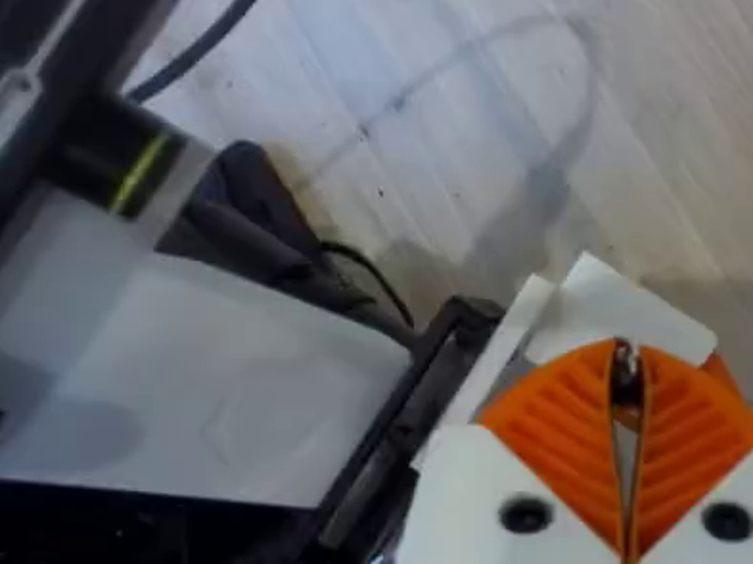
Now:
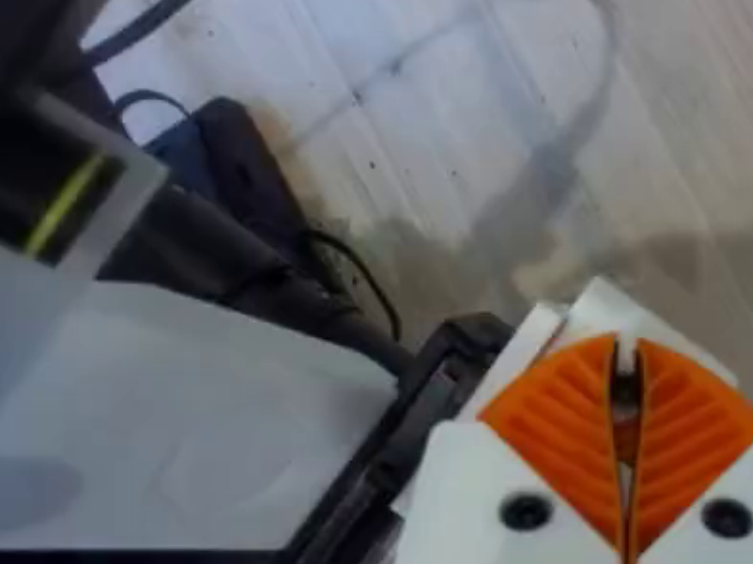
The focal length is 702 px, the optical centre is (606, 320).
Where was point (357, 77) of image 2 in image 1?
[364, 115]
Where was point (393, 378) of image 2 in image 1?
[406, 351]
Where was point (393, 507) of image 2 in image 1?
[413, 465]
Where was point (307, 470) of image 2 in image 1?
[342, 431]
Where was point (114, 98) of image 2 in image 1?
hidden
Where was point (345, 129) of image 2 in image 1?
[355, 163]
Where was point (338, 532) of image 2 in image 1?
[370, 492]
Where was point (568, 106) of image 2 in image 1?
[558, 128]
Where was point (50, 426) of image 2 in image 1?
[136, 373]
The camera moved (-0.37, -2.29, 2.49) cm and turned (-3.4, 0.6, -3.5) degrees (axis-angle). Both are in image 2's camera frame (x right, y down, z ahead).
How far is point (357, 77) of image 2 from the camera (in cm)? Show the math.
Match in image 1: (364, 115)
Lens distortion: small
Without the rotation = (364, 115) rotated by (3.4, -0.6, 3.5) degrees = (365, 53)
Parallax in y = 53 - 77 = -24 px
Pixels from centre = 53 - 320 = -267 px
Depth = (focal length * move down - pixels from centre * move ahead) / parallax = (702 * (-2.29) - (-267) * 2.49) / (-24) = (-1607.58 - (-664.83)) / (-24) = -942.75 / (-24) = 39.3 cm
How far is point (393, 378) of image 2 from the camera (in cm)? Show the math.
Match in image 1: (406, 351)
Lens distortion: small
Without the rotation = (406, 351) rotated by (3.4, -0.6, 3.5) degrees = (398, 297)
Parallax in y = 297 - 378 = -81 px
Pixels from centre = 297 - 320 = -23 px
Depth = (focal length * move down - pixels from centre * move ahead) / parallax = (702 * (-2.29) - (-23) * 2.49) / (-81) = (-1607.58 - (-57.27)) / (-81) = -1550.31 / (-81) = 19.1 cm
